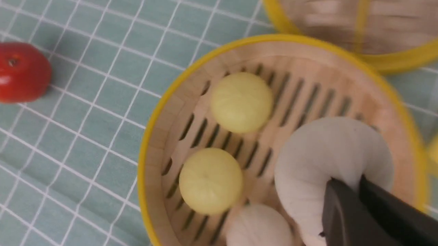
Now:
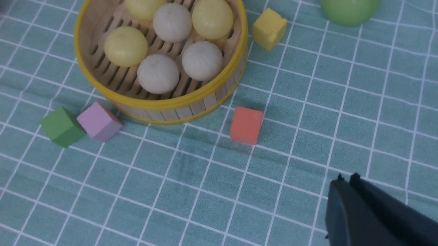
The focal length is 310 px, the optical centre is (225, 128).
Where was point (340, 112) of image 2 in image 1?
out of view
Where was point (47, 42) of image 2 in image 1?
[110, 133]
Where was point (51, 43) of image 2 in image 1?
[115, 135]
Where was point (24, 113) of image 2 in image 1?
[82, 237]
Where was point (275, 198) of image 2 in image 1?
out of view
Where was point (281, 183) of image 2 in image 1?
out of view
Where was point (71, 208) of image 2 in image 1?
out of view
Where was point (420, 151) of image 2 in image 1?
out of view
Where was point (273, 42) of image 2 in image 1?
out of view
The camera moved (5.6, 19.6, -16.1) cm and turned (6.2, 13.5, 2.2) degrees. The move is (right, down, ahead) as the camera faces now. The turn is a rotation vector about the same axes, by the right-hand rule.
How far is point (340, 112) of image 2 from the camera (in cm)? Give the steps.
Same point in image 1: out of view, so can't triangulate
Estimated depth: about 42.5 cm
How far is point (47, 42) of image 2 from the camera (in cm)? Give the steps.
Same point in image 1: (110, 133)
Lens distortion: small
With the camera's turn undone = (110, 133) rotated by (-6.2, -13.5, -2.2) degrees = (16, 176)
Parallax in y = 176 - 42 = 134 px
Pixels from centre = 176 - 128 = 48 px
Depth = (focal length * move down - pixels from centre * move ahead) / parallax = (310 * 19.6 - 48 * (-16.1)) / 134 = (6076 - (-772.8)) / 134 = 6848.8 / 134 = 51.1 cm
